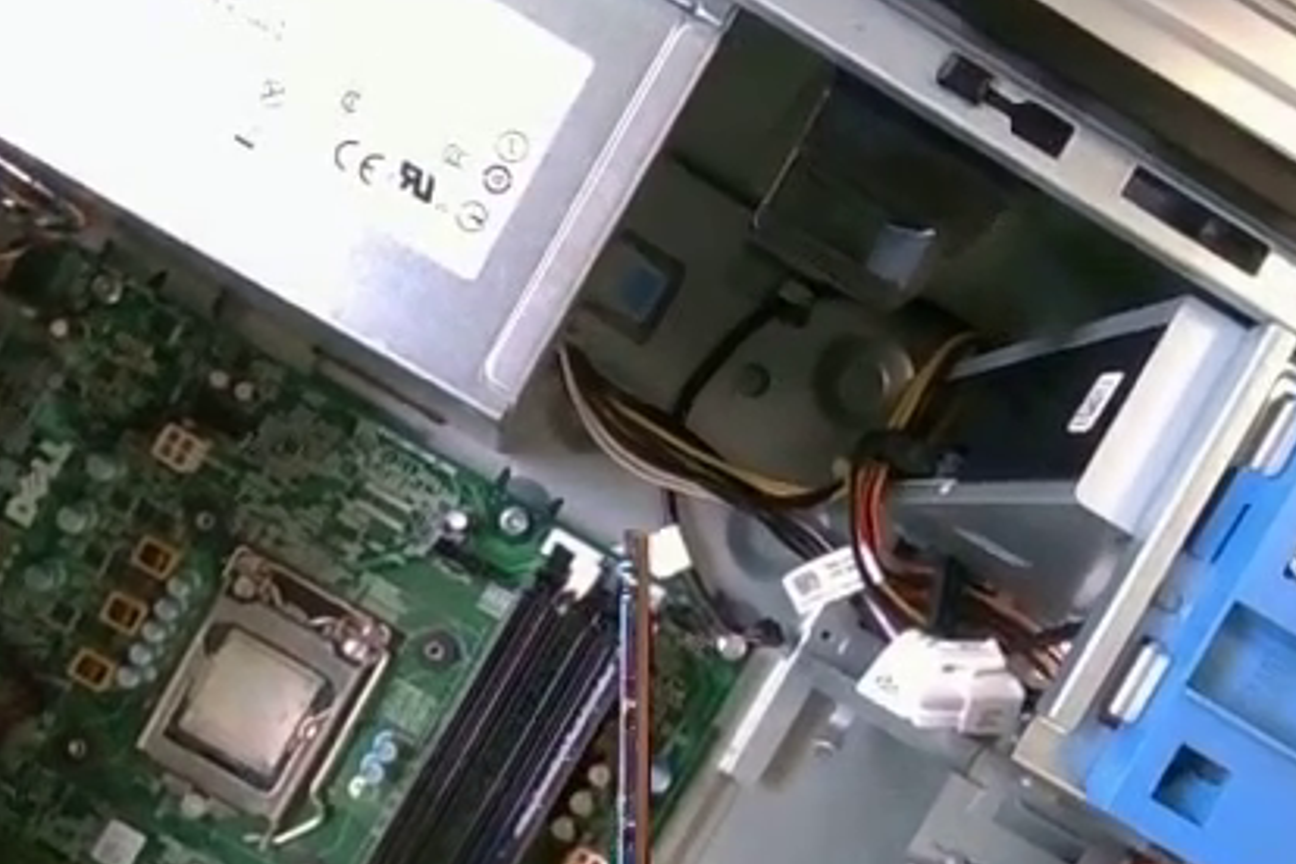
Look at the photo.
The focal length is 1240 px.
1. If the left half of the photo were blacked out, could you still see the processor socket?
no
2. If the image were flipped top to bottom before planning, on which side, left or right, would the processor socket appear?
left
